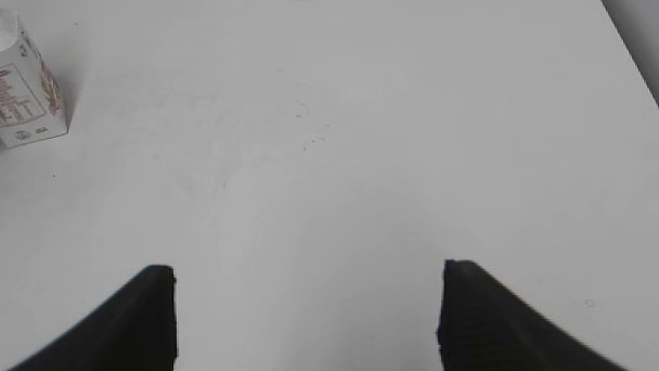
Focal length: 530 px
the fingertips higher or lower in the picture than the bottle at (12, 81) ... lower
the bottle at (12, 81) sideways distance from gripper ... 21cm to the left
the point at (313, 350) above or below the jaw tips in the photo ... below
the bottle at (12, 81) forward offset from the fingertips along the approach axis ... 30cm
